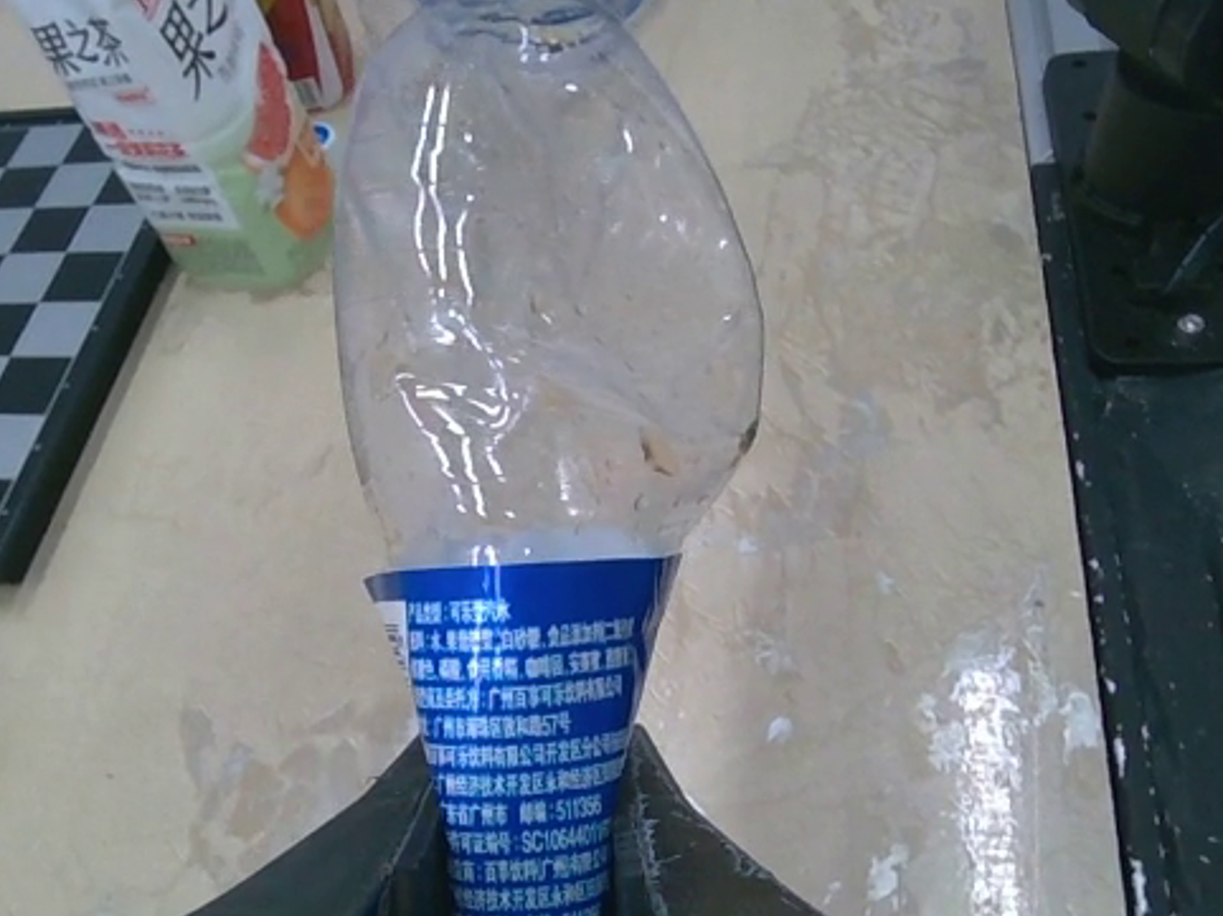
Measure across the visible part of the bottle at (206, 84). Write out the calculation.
True size ≈ 8.7 cm
Edges: (105, 150), (271, 43)
Size in the image = sqrt((271 - 105)^2 + (150 - 43)^2) = 197 px
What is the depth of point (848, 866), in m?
0.319
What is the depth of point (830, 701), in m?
0.348
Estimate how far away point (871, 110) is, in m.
0.502
